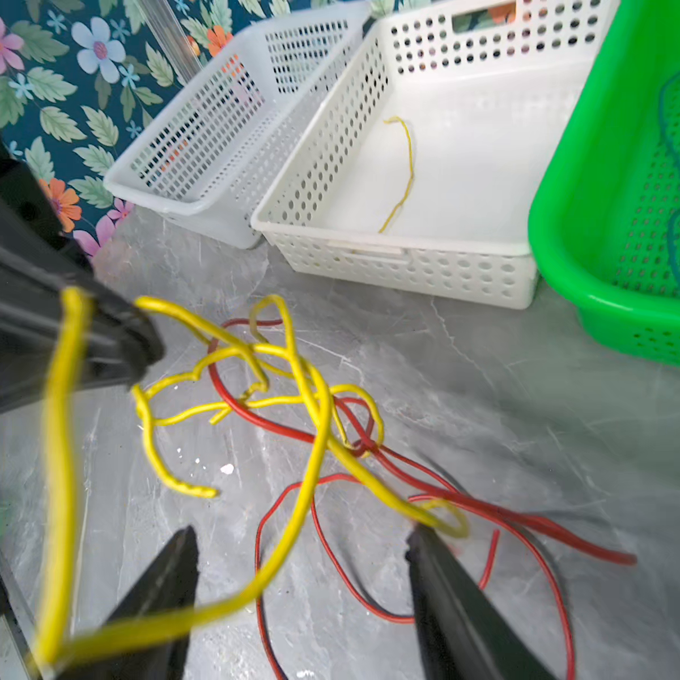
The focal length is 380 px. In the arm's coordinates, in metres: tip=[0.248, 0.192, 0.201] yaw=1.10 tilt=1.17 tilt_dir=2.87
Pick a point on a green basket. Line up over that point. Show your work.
Green basket: pixel (609, 199)
Where the gripper would land: (424, 610)
Offset right in the image ≈ 0.183 m
Offset up in the image ≈ 0.223 m
Image right, in the arm's axes = (cos(yaw), sin(yaw)) = (cos(1.10), sin(1.10)) = (0.454, 0.891)
Image up, in the arm's axes = (-sin(yaw), cos(yaw)) = (-0.891, 0.454)
Move = offset right × image right + offset up × image up = 0.183 × (0.454, 0.891) + 0.223 × (-0.891, 0.454) = (-0.116, 0.264) m
Goal = tip + move = (0.248, 0.192) + (-0.116, 0.264) = (0.132, 0.456) m
Distance to move = √((-0.116)² + 0.264²) = 0.288 m
Lined up before the move (within 0.02 m)? 0.288 ≥ 0.02, so no
